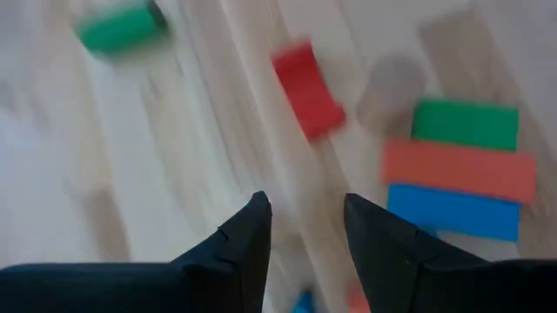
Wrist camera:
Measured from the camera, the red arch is 20.6 cm away.
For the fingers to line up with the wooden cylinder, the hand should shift 4.7 cm right.
